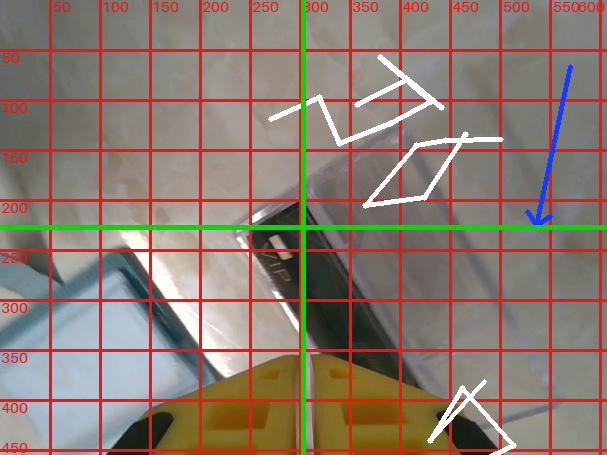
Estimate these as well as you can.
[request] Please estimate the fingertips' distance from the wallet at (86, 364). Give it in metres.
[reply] 0.152 metres
